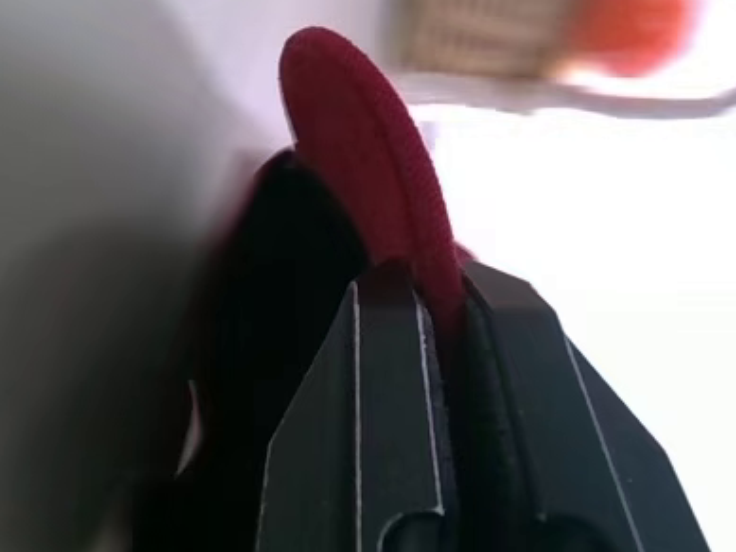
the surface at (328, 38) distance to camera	10.2 centimeters
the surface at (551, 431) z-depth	6.5 centimeters
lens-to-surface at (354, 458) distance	6.2 centimeters
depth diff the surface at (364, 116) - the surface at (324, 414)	2.7 centimeters
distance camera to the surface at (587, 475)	6.3 centimeters
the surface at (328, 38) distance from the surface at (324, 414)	5.7 centimeters
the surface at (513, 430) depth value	6.5 centimeters
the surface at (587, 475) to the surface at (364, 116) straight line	5.2 centimeters
